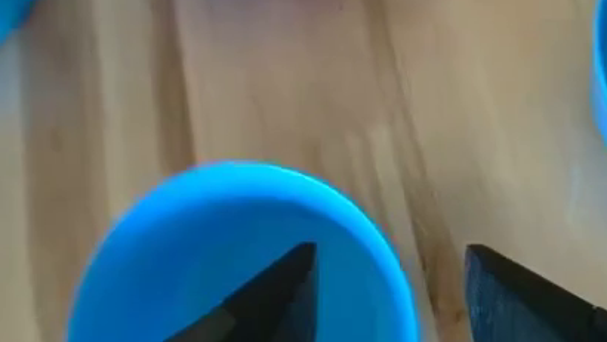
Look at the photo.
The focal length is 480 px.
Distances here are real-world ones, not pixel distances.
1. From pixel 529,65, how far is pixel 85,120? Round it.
The distance is about 21 cm.
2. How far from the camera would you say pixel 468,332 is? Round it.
18 cm from the camera.
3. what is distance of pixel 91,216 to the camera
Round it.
Its depth is about 24 cm.
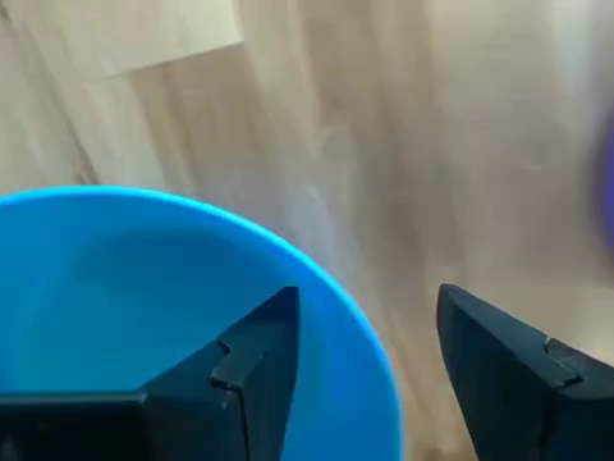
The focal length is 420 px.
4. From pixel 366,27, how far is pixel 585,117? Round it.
The distance is about 7 cm.
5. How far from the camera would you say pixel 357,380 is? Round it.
11 cm from the camera.
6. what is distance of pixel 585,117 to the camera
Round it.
Its depth is about 12 cm.
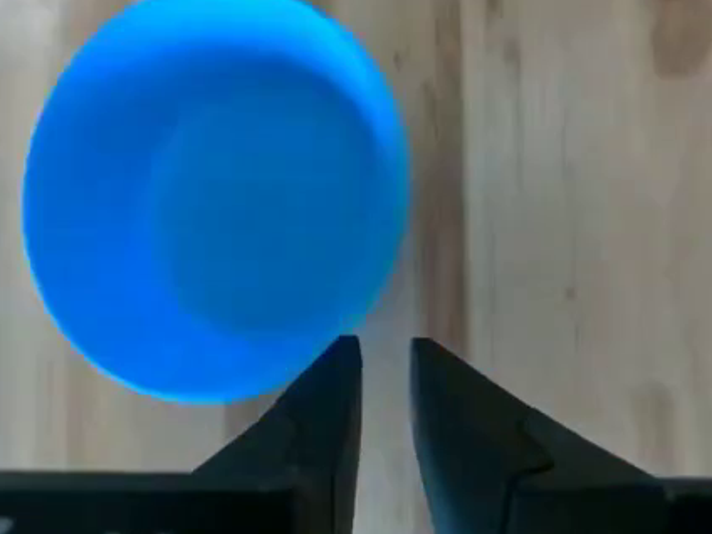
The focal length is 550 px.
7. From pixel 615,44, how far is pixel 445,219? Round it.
The distance is about 7 cm.
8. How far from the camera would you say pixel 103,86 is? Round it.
16 cm from the camera.
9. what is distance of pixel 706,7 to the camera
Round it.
Its depth is about 16 cm.
